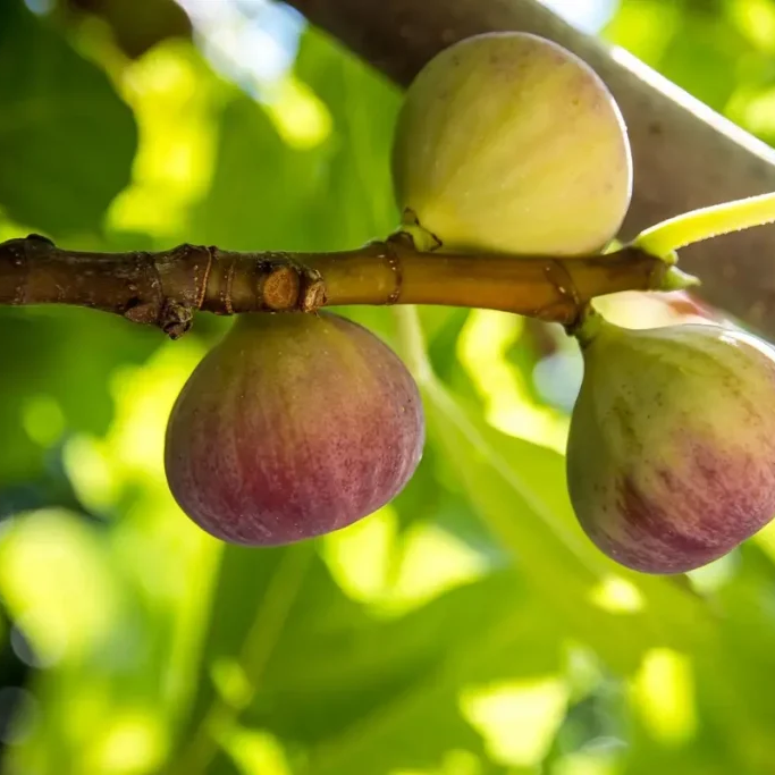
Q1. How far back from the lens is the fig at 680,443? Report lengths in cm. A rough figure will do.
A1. Looks like 28 centimetres.

